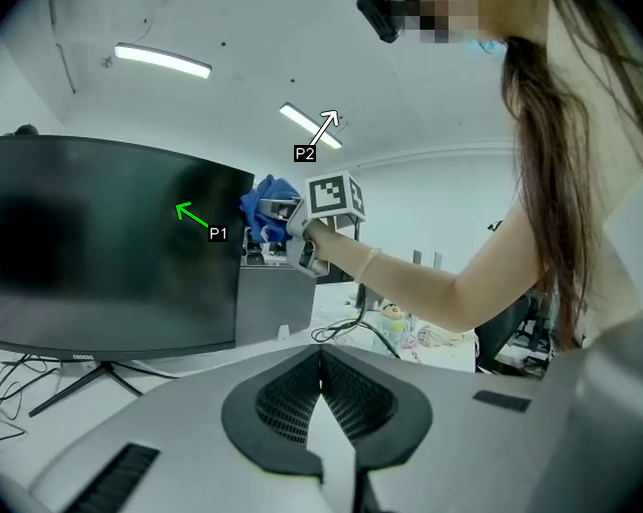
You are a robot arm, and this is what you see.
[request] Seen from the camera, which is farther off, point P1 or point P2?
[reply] Farther: point P2
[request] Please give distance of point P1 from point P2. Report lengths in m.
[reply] Around 3.22m.
